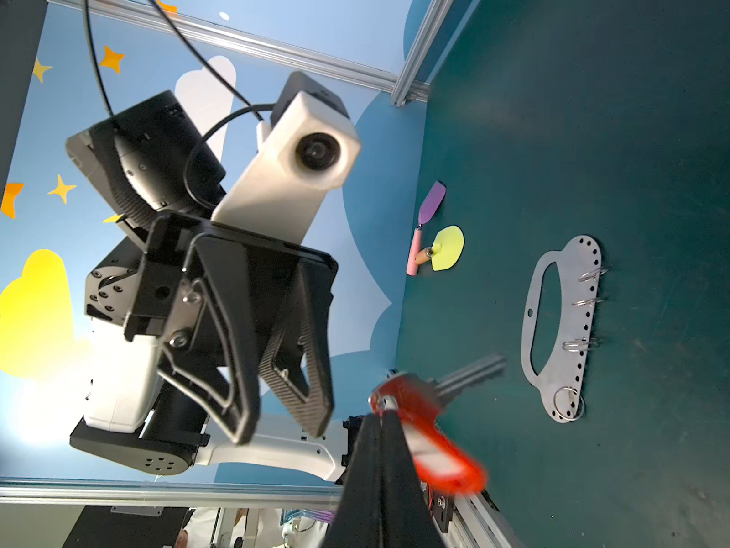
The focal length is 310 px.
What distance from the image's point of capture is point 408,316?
73.1 cm

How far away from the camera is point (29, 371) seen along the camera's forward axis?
2.384 feet

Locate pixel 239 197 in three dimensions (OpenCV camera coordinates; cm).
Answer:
(-6.2, -3.7, 15.4)

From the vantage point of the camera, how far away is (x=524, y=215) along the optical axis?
1.134 feet

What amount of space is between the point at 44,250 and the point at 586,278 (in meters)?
1.024

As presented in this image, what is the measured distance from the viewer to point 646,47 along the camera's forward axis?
0.716 ft

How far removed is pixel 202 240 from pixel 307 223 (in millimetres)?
51

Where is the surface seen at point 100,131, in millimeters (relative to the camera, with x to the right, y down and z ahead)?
(-169, -86, 198)

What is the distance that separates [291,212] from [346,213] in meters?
0.671

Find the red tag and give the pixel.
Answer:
[445, 455]

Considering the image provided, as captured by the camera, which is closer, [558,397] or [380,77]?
[558,397]

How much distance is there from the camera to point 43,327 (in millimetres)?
728

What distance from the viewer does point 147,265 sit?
5.76 inches

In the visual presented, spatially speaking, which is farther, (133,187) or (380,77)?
(380,77)

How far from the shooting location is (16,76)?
69.4 centimetres

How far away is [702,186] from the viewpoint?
0.580 feet

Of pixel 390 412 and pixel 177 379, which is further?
pixel 177 379

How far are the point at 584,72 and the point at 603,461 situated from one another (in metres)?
0.316
